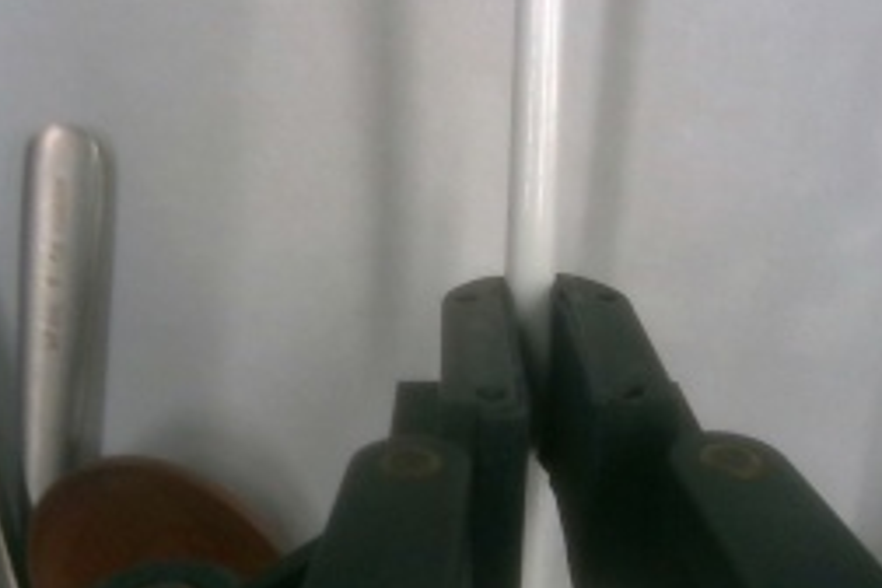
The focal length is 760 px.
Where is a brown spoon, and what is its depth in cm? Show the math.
Pixel: (131, 512)
Edges: (30, 558), (239, 501)
Apparent size = √((239 − 30)² + (558 − 501)²) = 217 px
Actual size ≈ 3.4 cm
Distance from the camera = focal length × actual size ÷ apparent size = 760 × 3.4 ÷ 217 = 11.9 cm
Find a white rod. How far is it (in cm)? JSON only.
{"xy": [530, 194], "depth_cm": 9.5}
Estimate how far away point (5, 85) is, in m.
0.129
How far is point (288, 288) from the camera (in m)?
0.141
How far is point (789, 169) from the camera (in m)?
0.153
